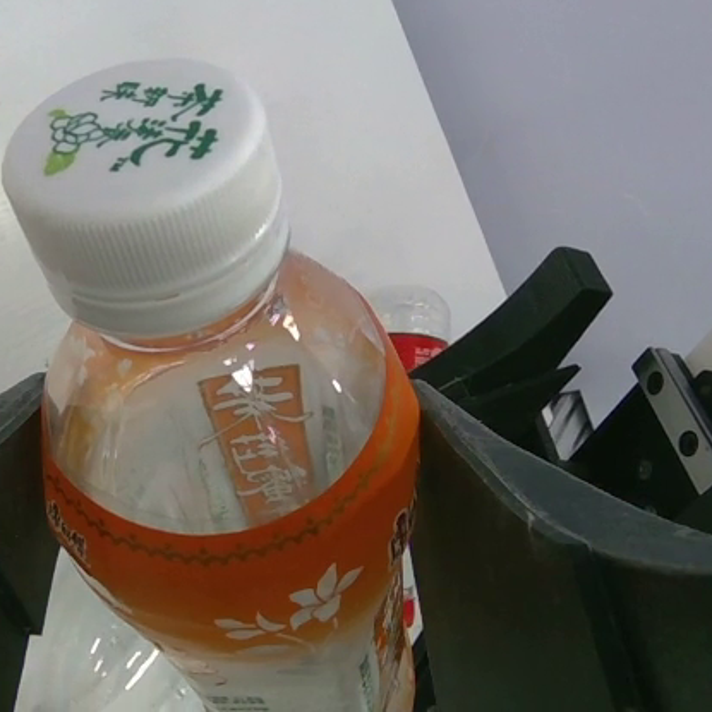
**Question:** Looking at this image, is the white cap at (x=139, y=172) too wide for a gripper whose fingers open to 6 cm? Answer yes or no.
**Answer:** no

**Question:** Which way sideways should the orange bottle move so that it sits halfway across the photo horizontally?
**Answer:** right

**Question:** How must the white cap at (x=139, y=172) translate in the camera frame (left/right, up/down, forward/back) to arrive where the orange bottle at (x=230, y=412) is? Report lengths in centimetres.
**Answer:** 1.0 cm to the right, then 3.1 cm down, then 1.7 cm forward

